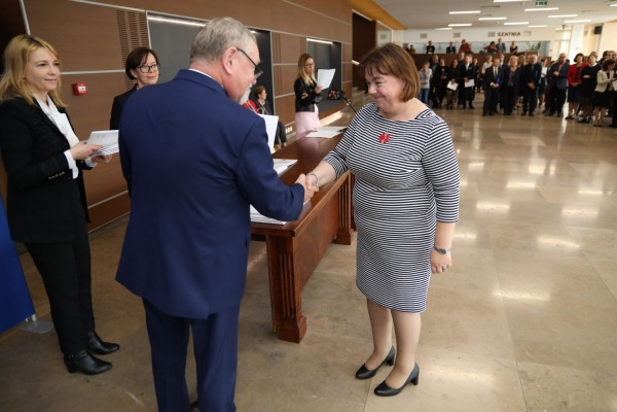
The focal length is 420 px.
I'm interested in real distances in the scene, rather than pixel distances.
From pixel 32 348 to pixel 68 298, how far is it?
651mm

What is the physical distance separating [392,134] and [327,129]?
257cm

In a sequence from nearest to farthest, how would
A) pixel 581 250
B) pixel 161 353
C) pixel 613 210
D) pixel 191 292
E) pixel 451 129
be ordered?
pixel 191 292, pixel 161 353, pixel 581 250, pixel 613 210, pixel 451 129

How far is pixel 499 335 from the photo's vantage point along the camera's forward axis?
2.35 meters

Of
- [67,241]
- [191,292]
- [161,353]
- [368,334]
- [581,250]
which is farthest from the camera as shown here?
[581,250]

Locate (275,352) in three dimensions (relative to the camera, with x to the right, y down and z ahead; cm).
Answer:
(-18, 79, 226)

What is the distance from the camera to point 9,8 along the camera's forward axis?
3115 mm

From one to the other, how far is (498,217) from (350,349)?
8.39 ft

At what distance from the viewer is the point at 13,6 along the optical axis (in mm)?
3109

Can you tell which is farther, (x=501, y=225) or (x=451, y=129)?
(x=451, y=129)

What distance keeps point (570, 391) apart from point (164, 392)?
1784 mm

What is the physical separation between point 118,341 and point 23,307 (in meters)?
0.62

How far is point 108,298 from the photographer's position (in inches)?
113

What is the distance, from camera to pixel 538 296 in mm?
2738

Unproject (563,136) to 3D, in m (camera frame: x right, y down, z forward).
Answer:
(4.90, -1.34, 8.09)

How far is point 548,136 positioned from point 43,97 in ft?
28.2

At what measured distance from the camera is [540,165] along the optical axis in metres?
6.01

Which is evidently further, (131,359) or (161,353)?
(131,359)

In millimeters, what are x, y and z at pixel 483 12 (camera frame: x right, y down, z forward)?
(6989, -7686, 16734)

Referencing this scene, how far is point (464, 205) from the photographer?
176 inches

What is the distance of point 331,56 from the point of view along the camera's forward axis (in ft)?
39.8

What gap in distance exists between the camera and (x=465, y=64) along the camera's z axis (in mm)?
12180

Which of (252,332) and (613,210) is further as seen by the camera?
(613,210)
